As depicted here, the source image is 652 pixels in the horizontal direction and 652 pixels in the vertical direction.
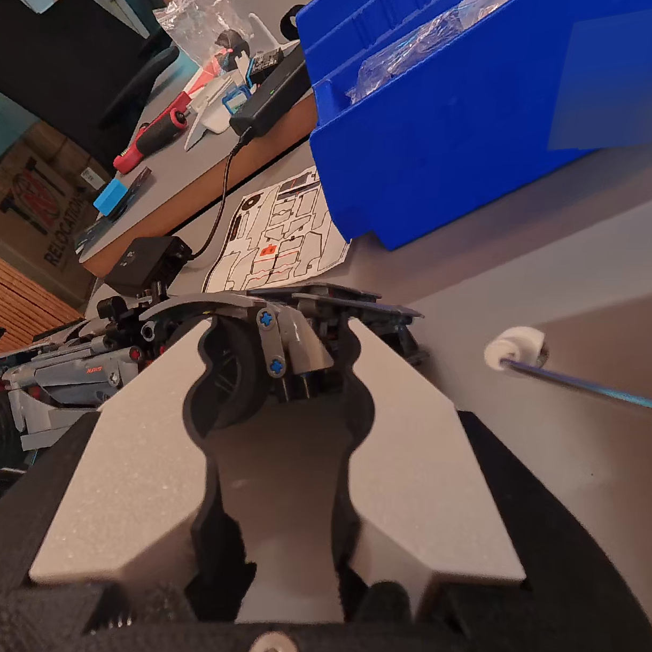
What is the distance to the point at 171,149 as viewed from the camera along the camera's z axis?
62.3 cm

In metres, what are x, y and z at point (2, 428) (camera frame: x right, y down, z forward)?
(-0.171, 0.054, 0.204)

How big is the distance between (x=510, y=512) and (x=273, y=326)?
91 millimetres

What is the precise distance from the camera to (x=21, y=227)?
248.8cm

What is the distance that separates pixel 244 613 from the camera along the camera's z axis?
20.1 centimetres

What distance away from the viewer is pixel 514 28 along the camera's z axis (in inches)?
8.12

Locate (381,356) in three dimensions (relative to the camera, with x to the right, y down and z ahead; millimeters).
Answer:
(13, 9, 113)

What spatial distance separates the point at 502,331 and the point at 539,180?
0.106 meters

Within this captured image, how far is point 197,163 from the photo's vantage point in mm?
519

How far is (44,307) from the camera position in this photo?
0.621 metres

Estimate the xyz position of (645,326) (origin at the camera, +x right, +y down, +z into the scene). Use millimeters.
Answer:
(132, 2, 198)

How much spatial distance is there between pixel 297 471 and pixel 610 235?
0.198 m

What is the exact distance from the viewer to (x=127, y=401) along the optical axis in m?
0.089

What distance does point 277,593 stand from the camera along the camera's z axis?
20.0 cm

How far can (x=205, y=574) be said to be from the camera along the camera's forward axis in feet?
0.697
